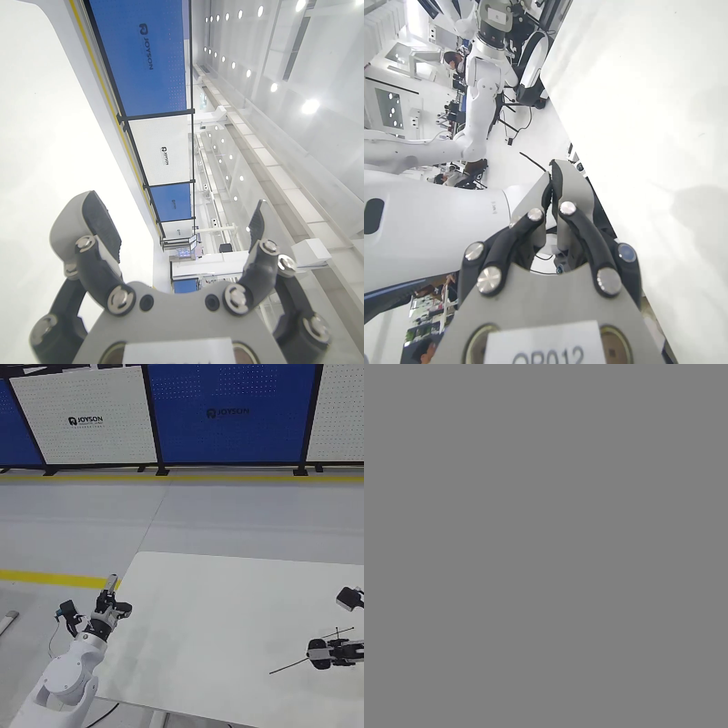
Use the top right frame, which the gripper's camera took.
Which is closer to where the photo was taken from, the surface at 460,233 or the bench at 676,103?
the bench at 676,103
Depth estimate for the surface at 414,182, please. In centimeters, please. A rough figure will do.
40 centimeters
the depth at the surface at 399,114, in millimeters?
4713 millimeters
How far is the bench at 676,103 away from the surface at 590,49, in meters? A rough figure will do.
0.27 meters
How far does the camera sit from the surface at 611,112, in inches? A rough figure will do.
12 inches
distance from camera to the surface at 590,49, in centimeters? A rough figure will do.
35 centimeters
